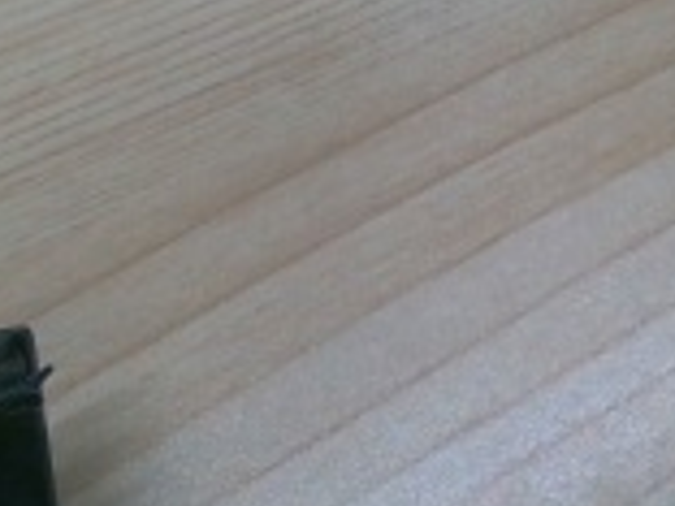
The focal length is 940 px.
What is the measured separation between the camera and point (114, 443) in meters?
0.111

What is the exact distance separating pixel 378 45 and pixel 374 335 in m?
0.044

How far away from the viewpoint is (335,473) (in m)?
0.108

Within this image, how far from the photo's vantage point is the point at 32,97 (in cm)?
13.1

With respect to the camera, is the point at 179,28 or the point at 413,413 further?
the point at 179,28

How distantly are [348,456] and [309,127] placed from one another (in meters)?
0.046

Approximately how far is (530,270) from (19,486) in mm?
66

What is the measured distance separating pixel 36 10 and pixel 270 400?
67 mm

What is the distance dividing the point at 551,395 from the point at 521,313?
0.011 metres

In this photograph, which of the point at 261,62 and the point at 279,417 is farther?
the point at 261,62

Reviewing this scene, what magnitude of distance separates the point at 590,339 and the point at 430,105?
0.040m

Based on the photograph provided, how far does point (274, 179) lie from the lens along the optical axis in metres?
0.125

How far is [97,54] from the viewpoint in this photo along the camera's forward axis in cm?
13.4

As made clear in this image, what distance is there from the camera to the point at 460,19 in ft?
0.451

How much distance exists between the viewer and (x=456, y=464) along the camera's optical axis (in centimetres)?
10.8

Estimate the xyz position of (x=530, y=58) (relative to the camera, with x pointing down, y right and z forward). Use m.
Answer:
(-0.028, 0.028, 0.134)

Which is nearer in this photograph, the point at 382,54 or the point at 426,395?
the point at 426,395

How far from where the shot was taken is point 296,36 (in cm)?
13.6

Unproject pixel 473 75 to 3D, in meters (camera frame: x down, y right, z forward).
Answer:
(-0.025, 0.019, 0.133)

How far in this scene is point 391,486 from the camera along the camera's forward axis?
107 mm

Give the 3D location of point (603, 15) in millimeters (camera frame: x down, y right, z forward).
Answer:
(-35, 39, 137)
